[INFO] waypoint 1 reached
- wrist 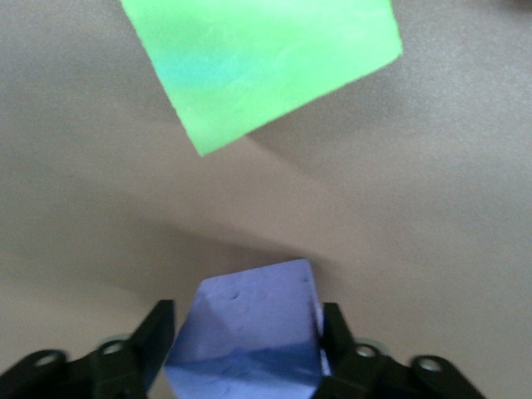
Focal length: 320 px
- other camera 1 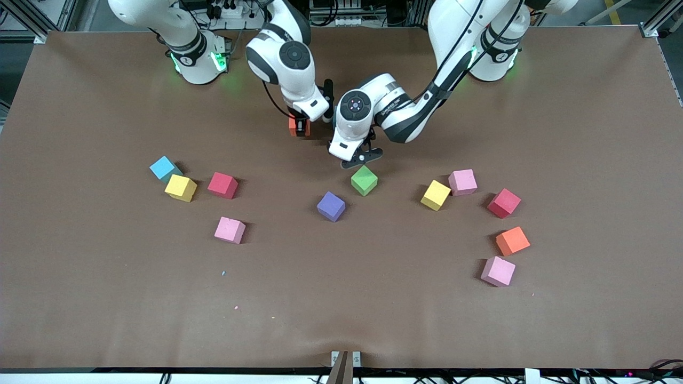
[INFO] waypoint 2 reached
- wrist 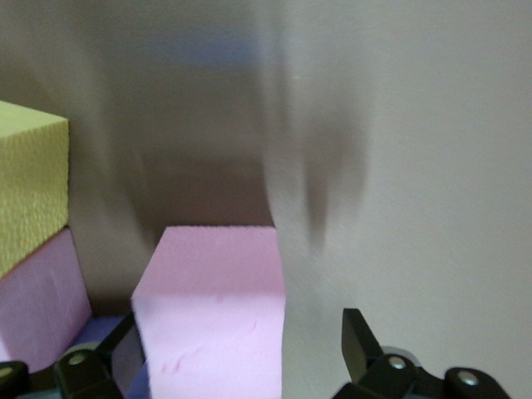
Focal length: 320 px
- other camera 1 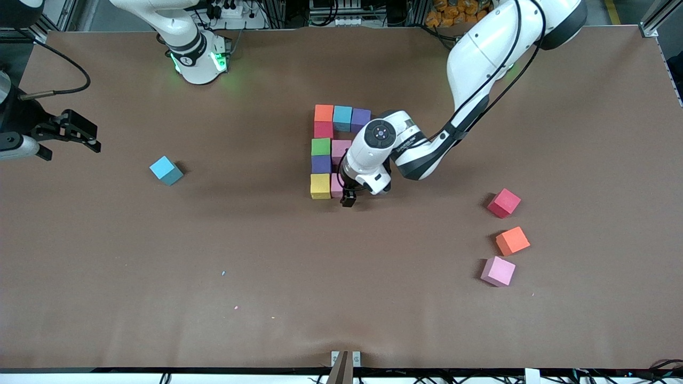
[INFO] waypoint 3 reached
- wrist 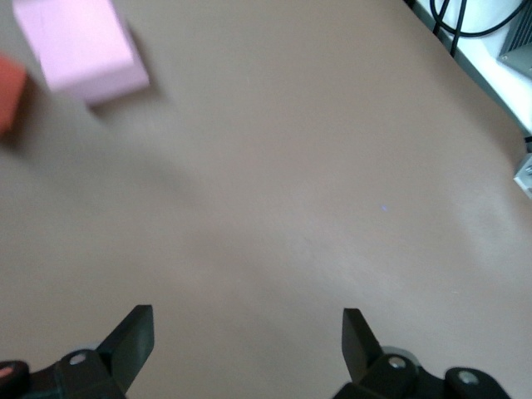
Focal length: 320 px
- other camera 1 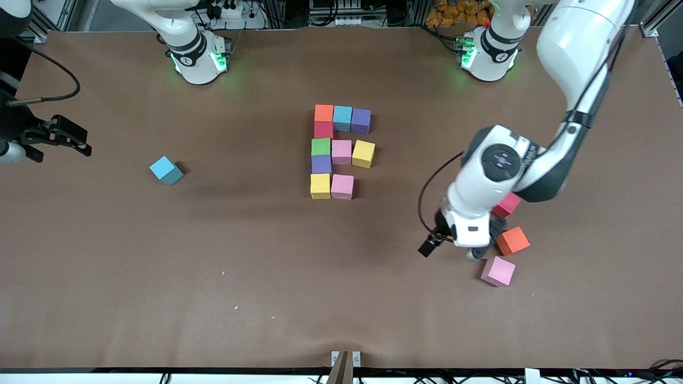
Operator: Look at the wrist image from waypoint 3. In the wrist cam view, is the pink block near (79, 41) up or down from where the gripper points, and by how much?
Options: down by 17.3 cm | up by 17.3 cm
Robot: up by 17.3 cm
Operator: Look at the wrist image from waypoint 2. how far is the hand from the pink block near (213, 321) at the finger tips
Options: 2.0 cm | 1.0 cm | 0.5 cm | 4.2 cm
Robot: 4.2 cm
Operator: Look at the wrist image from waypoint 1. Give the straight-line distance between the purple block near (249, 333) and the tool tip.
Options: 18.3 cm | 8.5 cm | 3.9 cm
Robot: 3.9 cm
